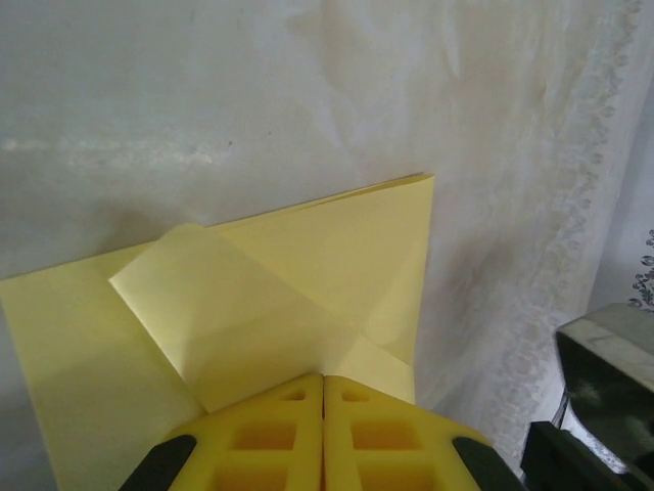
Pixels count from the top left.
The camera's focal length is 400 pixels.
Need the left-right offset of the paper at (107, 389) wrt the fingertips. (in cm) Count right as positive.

-3.1

